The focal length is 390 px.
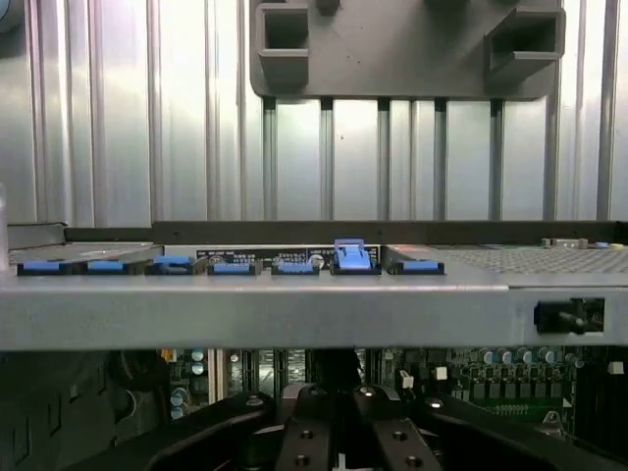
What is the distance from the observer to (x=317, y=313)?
10.2 cm

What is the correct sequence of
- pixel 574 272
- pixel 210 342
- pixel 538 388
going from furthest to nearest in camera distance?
pixel 538 388 → pixel 574 272 → pixel 210 342

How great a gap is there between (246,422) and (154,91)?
24.0 centimetres

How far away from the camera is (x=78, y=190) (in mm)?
263

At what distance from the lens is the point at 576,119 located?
0.888 ft

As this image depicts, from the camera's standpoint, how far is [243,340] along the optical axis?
0.336 feet

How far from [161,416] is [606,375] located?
295 millimetres

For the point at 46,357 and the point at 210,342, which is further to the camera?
the point at 46,357

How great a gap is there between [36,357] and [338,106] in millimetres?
219

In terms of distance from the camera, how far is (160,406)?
250 millimetres

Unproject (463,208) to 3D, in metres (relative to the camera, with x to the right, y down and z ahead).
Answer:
(0.106, -0.022, 0.271)

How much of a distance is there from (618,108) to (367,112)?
17.9 cm

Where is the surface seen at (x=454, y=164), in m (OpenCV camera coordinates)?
(0.099, -0.053, 0.270)

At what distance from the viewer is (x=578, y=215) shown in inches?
10.75

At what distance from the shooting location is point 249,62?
26.1 centimetres

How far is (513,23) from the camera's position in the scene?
0.23m

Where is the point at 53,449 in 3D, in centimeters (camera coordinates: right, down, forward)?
(-10.3, 8.4, 15.2)

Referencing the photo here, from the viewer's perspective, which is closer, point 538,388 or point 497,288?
point 497,288

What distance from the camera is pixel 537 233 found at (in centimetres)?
25.7

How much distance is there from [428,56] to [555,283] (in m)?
0.20

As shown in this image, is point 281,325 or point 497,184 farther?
point 497,184

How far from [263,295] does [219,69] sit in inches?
8.38

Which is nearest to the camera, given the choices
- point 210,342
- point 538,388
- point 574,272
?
point 210,342
